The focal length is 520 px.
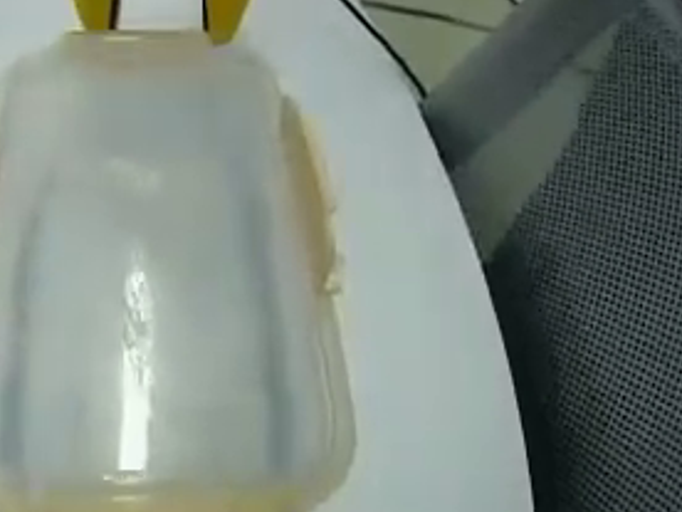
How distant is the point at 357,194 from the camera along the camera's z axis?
27.4cm

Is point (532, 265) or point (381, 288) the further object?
point (532, 265)

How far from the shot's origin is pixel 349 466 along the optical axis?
19.5 centimetres

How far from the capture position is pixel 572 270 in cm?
27.4

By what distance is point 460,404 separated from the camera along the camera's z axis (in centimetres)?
22.5

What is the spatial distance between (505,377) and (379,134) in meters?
0.152

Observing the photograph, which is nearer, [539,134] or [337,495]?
[337,495]

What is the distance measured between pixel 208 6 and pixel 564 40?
0.208 meters

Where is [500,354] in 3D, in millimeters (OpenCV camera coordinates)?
(81, 46, 247)

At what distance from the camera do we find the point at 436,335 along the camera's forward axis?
0.790 feet

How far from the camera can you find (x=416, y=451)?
0.207 meters

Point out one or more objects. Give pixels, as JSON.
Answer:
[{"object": "grey mesh chair", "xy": [675, 298]}, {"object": "clear plastic food container", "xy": [142, 288]}]

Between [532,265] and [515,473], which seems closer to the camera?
[515,473]

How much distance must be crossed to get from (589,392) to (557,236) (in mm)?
87

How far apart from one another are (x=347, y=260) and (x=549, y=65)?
0.177 meters

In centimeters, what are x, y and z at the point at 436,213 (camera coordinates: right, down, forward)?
(5.3, -2.3, 28.4)

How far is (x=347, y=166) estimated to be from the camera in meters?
0.283

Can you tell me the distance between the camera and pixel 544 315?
0.284 m
